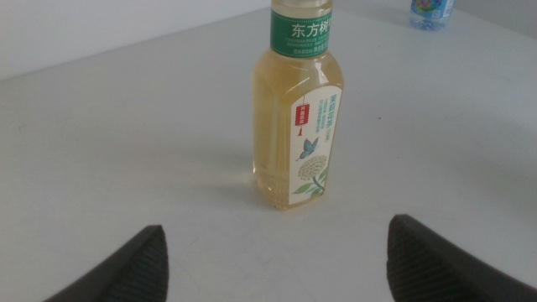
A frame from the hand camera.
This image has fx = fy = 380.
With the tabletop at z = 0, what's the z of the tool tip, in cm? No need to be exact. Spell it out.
seventeen centimetres

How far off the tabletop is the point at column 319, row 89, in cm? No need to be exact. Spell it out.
thirteen centimetres

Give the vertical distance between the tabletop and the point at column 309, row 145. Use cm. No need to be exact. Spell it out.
eight centimetres

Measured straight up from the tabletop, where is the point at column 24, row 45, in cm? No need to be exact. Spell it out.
three centimetres

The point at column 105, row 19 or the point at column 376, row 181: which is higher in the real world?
the point at column 105, row 19

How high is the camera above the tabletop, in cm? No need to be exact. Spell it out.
twenty-seven centimetres

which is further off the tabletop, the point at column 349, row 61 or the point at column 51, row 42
the point at column 51, row 42

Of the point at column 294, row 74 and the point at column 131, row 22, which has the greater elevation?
the point at column 294, row 74

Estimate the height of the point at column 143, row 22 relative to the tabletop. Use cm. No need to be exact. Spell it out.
three centimetres

